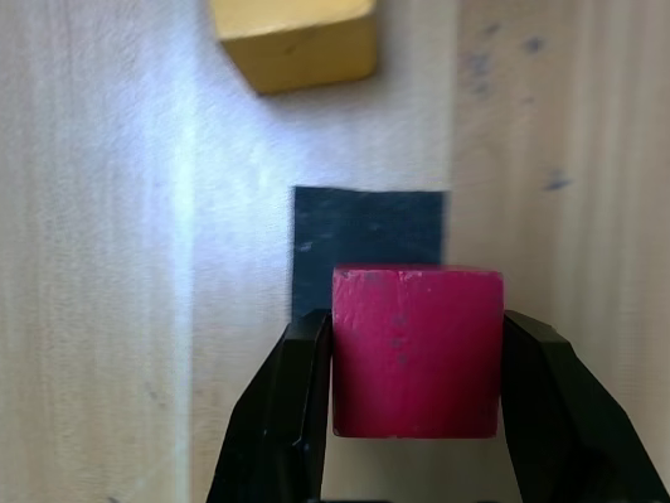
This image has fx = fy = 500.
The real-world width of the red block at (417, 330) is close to 4.1 centimeters.
